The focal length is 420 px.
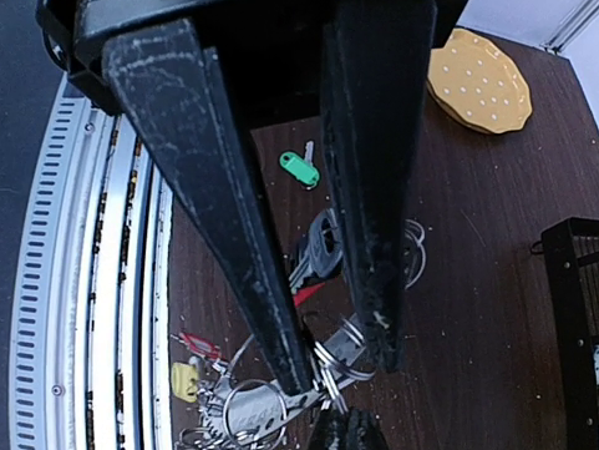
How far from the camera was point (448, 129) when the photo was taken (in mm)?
533

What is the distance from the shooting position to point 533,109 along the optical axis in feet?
1.943

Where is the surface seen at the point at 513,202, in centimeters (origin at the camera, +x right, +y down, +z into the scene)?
(28.6, -2.8, 51.5)

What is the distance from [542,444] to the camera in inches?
15.95

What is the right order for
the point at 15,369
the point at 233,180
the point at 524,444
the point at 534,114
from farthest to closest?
the point at 534,114 → the point at 524,444 → the point at 15,369 → the point at 233,180

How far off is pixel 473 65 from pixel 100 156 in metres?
0.536

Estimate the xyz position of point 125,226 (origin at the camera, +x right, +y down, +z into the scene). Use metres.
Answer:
(-0.175, 0.003, 0.402)

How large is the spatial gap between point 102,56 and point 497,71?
0.657 m

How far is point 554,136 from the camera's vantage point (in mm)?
583

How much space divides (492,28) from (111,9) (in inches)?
32.31

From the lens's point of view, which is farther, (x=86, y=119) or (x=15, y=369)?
(x=86, y=119)

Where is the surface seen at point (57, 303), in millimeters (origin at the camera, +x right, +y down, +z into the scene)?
(-233, 77, 360)

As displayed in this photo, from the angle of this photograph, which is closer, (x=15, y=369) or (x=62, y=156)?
(x=15, y=369)

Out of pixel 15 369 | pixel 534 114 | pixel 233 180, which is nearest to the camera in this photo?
pixel 233 180

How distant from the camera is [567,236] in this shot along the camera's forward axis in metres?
0.436

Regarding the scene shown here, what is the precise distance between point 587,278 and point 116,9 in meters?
0.623

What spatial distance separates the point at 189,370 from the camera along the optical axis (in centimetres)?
36.8

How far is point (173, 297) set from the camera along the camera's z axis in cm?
39.0

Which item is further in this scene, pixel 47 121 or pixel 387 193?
pixel 47 121

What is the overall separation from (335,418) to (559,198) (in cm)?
59.1

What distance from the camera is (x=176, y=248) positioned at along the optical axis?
1.333ft

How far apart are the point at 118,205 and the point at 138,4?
1.225ft

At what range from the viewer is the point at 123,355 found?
36.1cm
